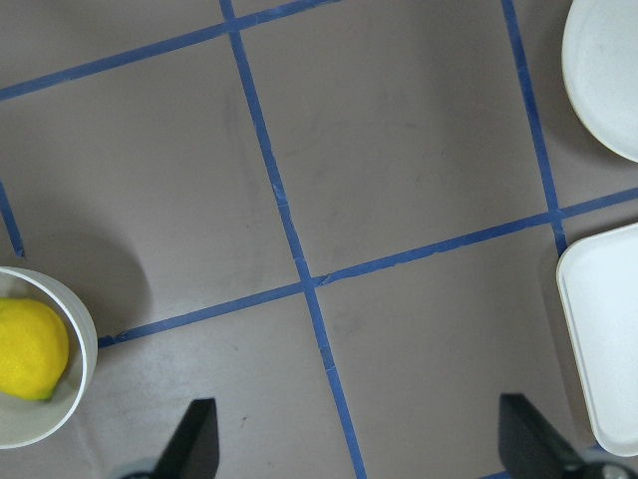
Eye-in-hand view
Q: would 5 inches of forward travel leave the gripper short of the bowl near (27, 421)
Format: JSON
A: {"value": true}
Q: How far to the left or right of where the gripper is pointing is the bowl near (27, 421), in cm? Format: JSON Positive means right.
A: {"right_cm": -26.6}
